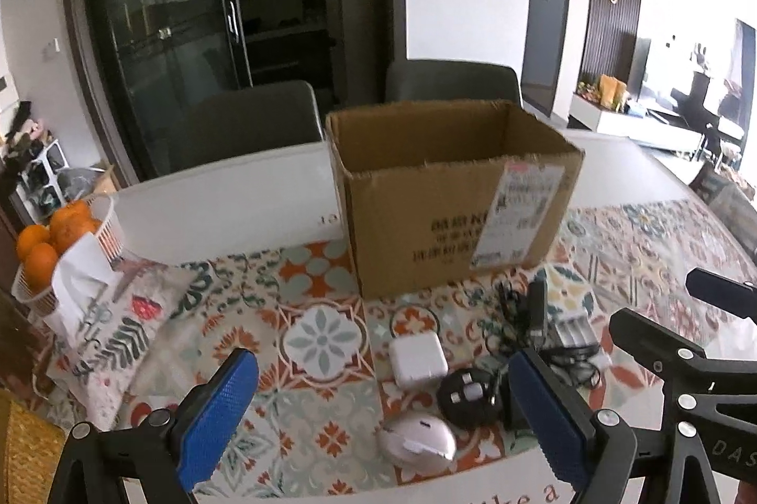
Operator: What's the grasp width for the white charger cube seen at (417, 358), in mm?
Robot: 46
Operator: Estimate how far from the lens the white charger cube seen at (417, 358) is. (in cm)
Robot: 26.5
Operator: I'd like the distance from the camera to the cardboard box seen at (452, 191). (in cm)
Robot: 25.2
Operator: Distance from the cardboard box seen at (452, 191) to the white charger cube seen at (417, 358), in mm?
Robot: 143
